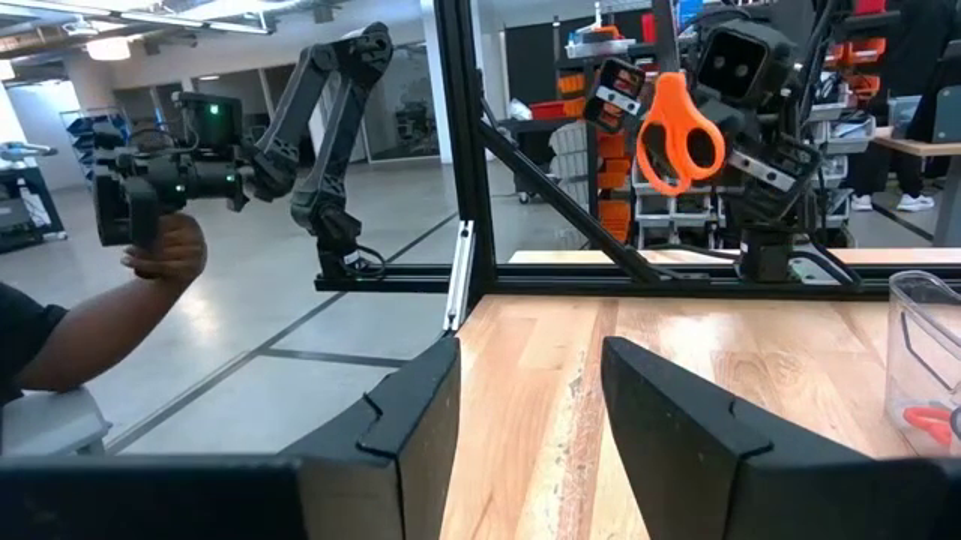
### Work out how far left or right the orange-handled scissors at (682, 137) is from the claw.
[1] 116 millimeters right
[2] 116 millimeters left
1

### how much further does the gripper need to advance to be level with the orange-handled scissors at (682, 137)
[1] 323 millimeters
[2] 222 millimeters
2

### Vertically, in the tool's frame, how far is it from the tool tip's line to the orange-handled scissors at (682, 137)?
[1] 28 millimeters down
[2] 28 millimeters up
2

